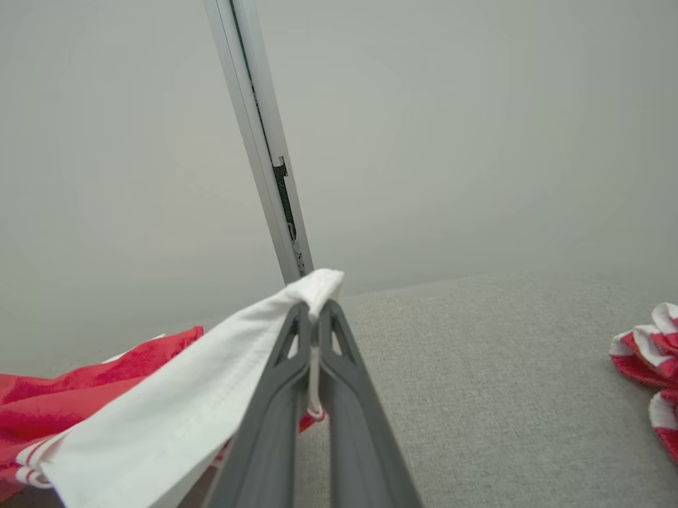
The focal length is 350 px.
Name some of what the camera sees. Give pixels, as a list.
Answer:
- white sleeve [198,402]

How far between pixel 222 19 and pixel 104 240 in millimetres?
450

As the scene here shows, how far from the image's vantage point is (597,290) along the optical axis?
1.179 ft

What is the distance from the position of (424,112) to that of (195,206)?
0.437 meters

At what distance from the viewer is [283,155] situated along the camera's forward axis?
0.626m

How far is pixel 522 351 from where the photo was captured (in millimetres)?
284

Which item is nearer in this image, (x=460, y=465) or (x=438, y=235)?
(x=460, y=465)

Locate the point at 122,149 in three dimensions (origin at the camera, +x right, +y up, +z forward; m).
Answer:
(-0.384, 0.186, 0.599)

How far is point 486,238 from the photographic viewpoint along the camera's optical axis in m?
0.687

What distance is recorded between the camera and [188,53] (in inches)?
21.92

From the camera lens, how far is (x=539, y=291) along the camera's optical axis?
14.71 inches

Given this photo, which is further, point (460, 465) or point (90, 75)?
point (90, 75)

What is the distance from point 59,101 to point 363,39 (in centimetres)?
51.7

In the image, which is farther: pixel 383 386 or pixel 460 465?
pixel 383 386

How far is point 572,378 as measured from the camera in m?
0.253

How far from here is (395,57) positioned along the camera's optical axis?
1.900ft

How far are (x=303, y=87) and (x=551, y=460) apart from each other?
1.914 ft

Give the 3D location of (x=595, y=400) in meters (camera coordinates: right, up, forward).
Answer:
(0.170, -0.097, 0.232)
